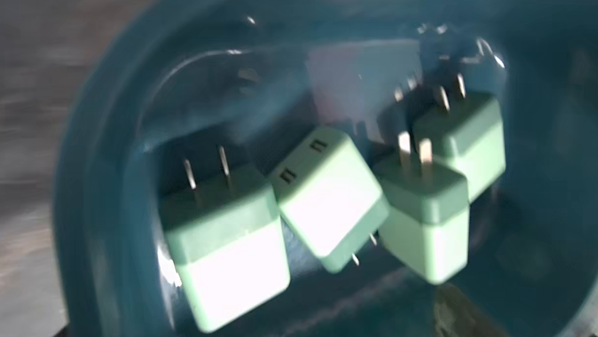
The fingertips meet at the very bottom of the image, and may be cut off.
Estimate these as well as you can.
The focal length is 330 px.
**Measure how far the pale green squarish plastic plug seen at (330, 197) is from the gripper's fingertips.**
5.6 centimetres in a straight line.

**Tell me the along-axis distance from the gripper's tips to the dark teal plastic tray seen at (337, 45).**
About 8.6 centimetres, forward only.

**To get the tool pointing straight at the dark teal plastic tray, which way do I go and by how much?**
Adjust 2.8 centimetres right and 5.5 centimetres up.

